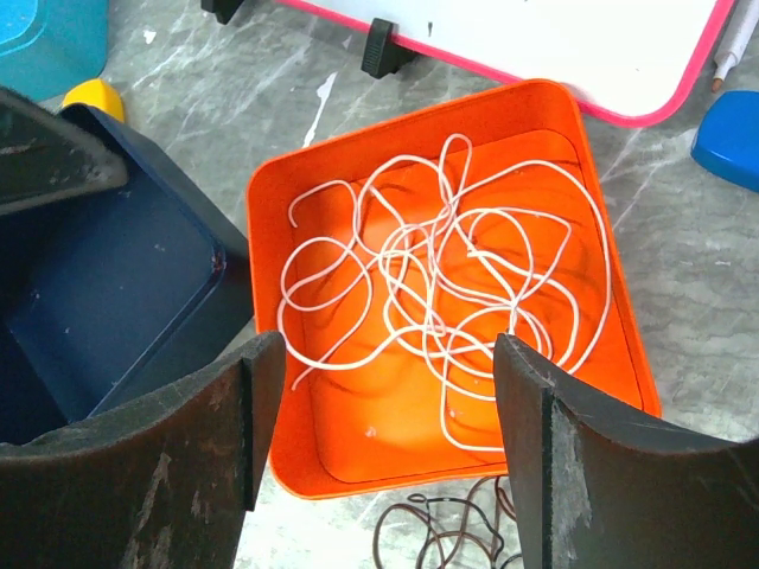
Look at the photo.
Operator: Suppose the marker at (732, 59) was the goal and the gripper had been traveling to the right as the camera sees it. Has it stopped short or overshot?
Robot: stopped short
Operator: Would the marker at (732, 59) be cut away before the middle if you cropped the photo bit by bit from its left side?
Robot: no
